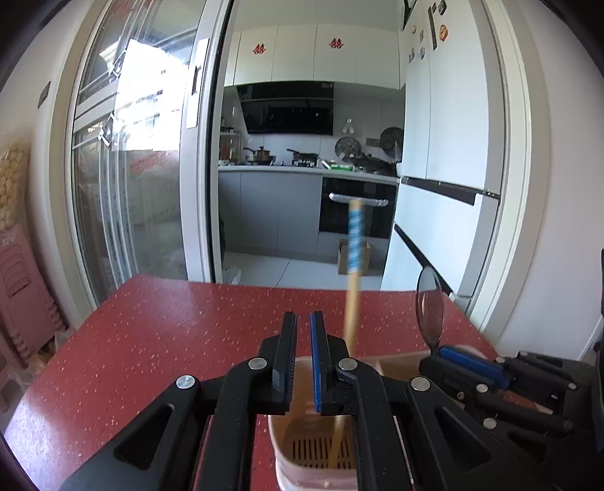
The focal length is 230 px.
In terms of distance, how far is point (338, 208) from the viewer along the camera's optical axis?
1816mm

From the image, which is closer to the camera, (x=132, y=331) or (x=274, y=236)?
(x=132, y=331)

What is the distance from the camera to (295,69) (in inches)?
59.82

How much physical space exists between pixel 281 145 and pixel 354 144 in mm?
731

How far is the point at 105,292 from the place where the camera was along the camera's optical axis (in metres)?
0.716

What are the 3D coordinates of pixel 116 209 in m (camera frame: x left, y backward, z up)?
(0.556, -0.511, 0.143)

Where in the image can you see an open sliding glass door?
(125, 189)

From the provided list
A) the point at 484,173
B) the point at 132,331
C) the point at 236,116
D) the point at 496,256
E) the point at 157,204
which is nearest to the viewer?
the point at 132,331

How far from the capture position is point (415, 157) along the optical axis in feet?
3.119

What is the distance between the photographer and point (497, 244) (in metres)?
0.361

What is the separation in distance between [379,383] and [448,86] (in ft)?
2.908

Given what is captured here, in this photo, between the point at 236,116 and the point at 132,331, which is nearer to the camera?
the point at 132,331

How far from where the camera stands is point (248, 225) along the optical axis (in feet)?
6.498

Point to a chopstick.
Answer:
(353, 272)

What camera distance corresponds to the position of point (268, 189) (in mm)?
1836

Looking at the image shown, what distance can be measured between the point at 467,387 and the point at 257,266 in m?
1.841

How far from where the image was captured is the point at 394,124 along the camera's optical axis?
1.904 meters

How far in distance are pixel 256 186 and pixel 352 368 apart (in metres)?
1.920

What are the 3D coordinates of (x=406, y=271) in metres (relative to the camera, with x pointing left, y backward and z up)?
(-0.469, -1.002, -0.062)
